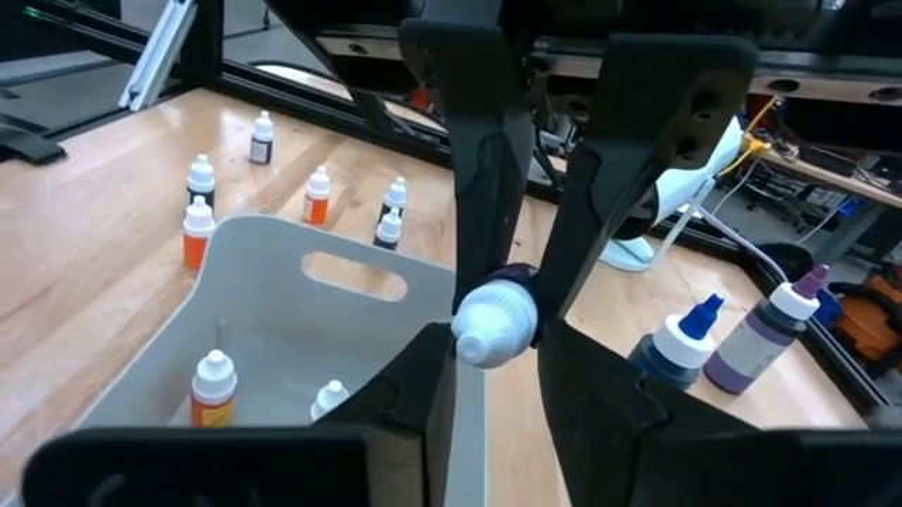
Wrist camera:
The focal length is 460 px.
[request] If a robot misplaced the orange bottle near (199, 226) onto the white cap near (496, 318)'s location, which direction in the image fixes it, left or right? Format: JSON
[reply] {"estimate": "left"}
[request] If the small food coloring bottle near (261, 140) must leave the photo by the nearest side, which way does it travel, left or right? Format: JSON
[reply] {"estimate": "left"}
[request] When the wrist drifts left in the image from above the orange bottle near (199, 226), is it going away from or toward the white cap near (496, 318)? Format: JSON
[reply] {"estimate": "away from"}
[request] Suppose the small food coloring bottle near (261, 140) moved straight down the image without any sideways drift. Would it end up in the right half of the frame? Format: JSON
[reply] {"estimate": "no"}
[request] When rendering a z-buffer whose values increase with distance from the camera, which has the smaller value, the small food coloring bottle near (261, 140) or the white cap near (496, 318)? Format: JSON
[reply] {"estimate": "the white cap"}
